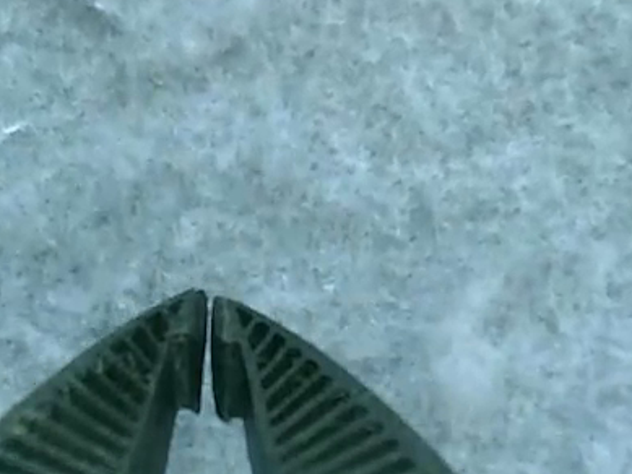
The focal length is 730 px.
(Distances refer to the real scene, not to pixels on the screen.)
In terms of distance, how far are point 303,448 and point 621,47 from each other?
101 mm

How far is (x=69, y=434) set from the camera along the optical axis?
90mm

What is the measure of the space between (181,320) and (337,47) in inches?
2.42

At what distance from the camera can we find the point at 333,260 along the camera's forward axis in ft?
0.449

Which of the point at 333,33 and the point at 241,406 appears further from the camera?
the point at 333,33

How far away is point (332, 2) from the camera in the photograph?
0.141 metres

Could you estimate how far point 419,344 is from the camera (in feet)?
0.448

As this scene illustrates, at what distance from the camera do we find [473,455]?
13.6 cm

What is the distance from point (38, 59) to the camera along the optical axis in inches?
5.38

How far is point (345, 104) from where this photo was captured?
0.139 m

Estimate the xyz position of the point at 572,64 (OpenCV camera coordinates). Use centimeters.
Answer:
(4.9, -3.3, 14.3)

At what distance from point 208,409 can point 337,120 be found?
0.058 metres

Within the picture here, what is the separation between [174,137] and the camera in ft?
0.449

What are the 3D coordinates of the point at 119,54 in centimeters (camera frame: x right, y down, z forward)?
(-3.8, -3.5, 13.7)

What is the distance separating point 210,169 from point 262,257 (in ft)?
0.063

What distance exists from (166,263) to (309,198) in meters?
0.029

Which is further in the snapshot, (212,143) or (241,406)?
(212,143)

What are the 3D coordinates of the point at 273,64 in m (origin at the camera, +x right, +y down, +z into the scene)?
(-0.008, -0.033, 0.139)

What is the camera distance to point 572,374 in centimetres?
13.8

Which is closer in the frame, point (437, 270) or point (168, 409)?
point (168, 409)
